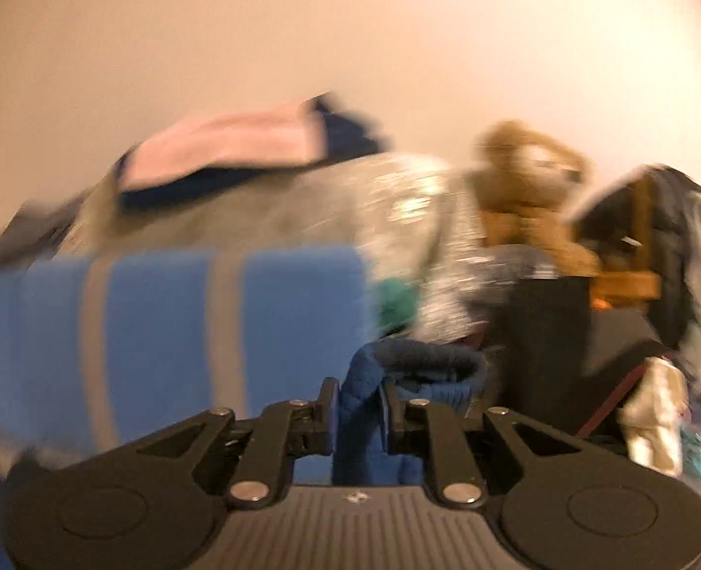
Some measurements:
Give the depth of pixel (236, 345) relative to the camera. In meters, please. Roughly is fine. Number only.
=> 0.42
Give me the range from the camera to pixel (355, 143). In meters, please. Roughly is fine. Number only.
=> 0.49
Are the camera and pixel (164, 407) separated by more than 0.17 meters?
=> Yep.
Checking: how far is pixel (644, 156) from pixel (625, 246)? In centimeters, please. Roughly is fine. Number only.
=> 39
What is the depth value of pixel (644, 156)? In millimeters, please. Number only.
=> 736
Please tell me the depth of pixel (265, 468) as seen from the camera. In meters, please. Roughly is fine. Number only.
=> 0.06
